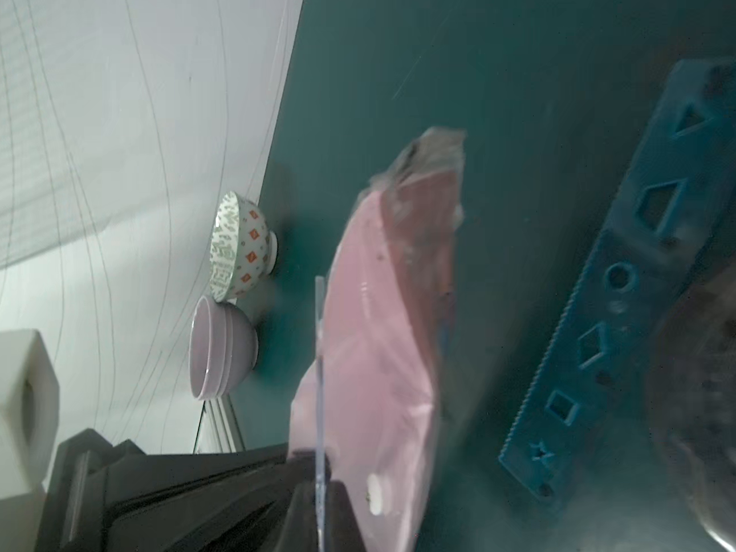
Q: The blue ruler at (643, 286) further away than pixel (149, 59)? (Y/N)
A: N
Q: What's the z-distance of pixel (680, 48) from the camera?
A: 0.156 m
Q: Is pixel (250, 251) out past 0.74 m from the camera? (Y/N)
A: N
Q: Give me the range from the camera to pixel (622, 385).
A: 0.155 m
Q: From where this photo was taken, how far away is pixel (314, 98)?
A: 0.389 m
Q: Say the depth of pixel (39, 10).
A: 0.335 m
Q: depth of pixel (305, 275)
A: 0.359 m
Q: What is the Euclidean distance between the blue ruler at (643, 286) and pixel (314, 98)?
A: 0.328 m
